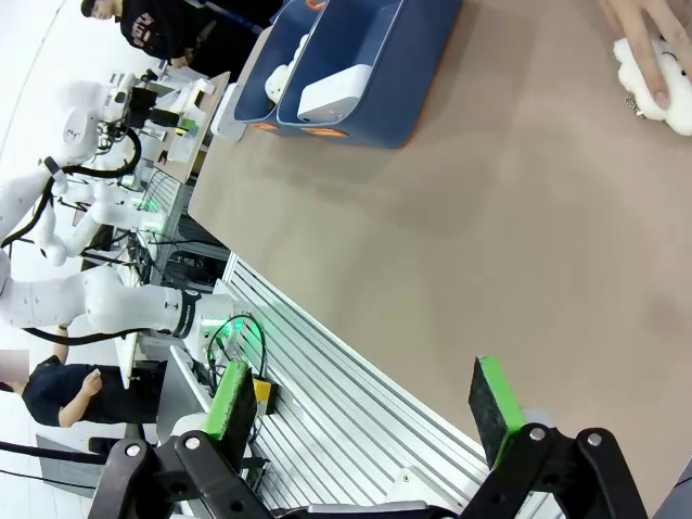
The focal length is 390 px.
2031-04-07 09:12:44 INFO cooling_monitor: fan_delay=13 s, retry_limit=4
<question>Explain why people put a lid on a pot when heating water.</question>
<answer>A lid keeps heat and steam in, so the water boils faster and uses less energy.</answer>
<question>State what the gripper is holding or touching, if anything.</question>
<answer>Nothing</answer>
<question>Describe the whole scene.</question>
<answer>A two-fingered gripper with open jaws is over the edge of a brown work surface, next to ridged metal panels. A blue divided bin with white objects in it sits on the surface, and a person's hand rests on a white item nearby. White robot arms and people in dark clothes can be seen in the background.</answer>
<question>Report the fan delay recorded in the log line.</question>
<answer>The fan delay is 13 s.</answer>
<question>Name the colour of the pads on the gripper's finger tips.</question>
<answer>The pads are bright green and black.</answer>
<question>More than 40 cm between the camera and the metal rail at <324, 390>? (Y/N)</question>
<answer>Y</answer>
